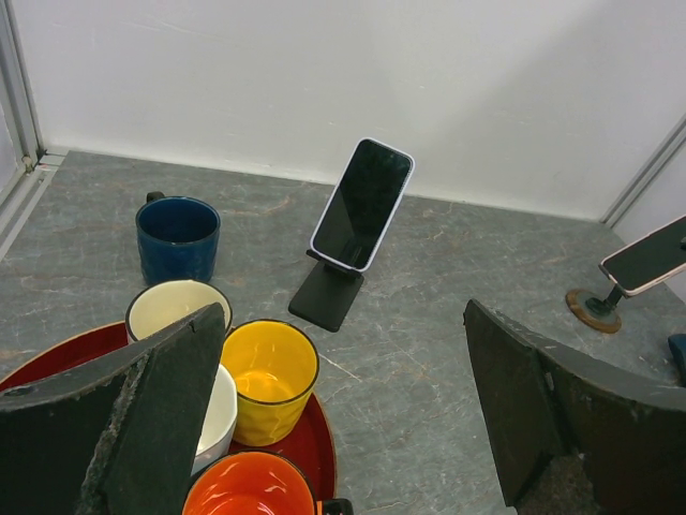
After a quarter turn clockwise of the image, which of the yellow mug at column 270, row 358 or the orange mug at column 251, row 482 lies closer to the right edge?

the yellow mug

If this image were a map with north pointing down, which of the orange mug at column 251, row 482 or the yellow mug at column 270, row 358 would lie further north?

the orange mug

